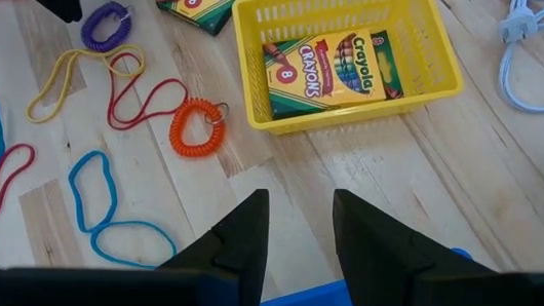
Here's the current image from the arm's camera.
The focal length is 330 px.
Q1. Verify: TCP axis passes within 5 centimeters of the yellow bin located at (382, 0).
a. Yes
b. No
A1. b

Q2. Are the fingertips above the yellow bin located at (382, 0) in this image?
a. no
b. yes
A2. a

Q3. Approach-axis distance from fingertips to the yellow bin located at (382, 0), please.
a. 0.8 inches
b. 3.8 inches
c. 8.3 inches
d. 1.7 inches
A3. c

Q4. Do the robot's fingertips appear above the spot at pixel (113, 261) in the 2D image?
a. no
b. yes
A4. b

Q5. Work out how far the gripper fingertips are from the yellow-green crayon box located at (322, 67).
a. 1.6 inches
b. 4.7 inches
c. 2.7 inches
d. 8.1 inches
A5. d

